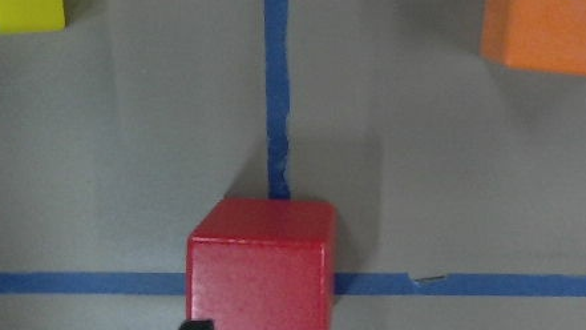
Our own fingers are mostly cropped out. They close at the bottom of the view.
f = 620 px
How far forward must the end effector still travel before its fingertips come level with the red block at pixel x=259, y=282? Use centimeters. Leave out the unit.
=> 5.3
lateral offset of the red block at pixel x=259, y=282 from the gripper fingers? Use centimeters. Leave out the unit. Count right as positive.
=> -4.4
